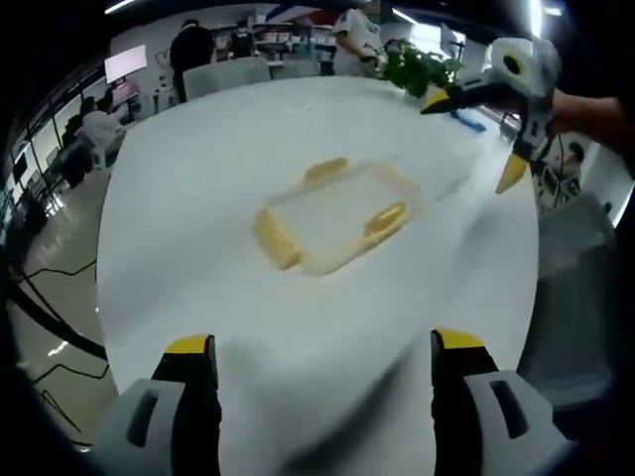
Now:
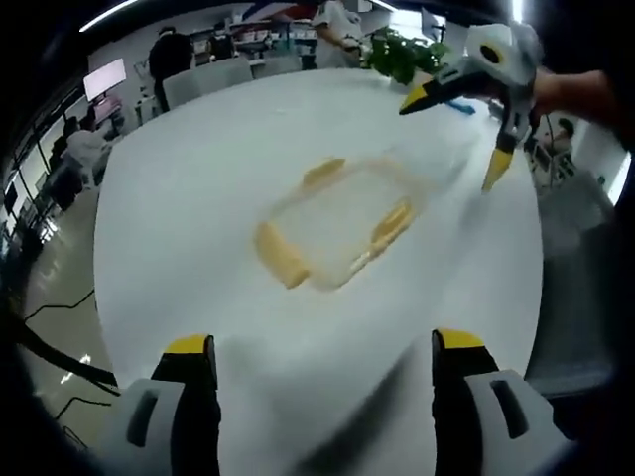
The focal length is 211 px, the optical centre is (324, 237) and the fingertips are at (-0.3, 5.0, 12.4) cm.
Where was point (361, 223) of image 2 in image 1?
[356, 219]
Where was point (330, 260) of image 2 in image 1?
[323, 248]
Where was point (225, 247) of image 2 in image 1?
[226, 229]
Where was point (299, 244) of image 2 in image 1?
[296, 231]
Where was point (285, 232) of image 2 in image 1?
[283, 220]
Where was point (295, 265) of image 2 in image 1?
[289, 247]
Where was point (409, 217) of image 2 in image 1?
[401, 219]
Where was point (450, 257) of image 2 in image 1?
[446, 261]
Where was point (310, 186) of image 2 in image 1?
[311, 181]
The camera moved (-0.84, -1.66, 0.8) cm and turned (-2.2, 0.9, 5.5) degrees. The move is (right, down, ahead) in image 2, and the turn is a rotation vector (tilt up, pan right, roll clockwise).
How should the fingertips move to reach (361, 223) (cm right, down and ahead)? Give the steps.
Match in image 1: (356, 219)
Lens distortion: small
With the camera's turn undone = (356, 219) rotated by (2.2, -0.9, -5.5) degrees = (350, 208)
Disparity in y = 208 − 223 = -15 px
Pixels from centre = 208 − 237 = -29 px
Depth = (focal length × move down − pixels from centre × move ahead) / disparity = (211 × (-1.66) − (-29) × 0.8) / (-15) = (-350.26 − (-23.2)) / (-15) = -327.06 / (-15) = 21.8 cm
Right of the camera = (x − centre x) × depth / focal length = (361 − 324) × 21.8 / 211 = 3.8 cm
Down from the camera = (y − centre y) × depth / focal length = (223 − 237) × 21.8 / 211 = -1.4 cm
Offset = (right, down, depth) − fingertips = (3.8, -1.4, 21.8) − (-0.3, 5.0, 12.4) = (4.1, -6.4, 9.4) cm
Between the fingers? no
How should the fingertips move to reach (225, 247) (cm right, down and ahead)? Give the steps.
Match in image 1: (226, 229)
Lens distortion: small
With the camera's turn undone = (226, 229) rotated by (2.2, -0.9, -5.5) degrees = (221, 230)
Disparity in y = 230 − 247 = -17 px
Pixels from centre = 230 − 237 = -7 px
Depth = (focal length × move down − pixels from centre × move ahead) / disparity = (211 × (-1.66) − (-7) × 0.8) / (-17) = (-350.26 − (-5.6)) / (-17) = -344.66 / (-17) = 20.3 cm
Right of the camera ≈ -10.3 cm
Down from the camera ≈ 1.0 cm
Offset = (right, down, depth) − fingertips = (-10.3, 1.0, 20.3) − (-0.3, 5.0, 12.4) = (-10.0, -4.0, 7.9) cm
Between the fingers? no
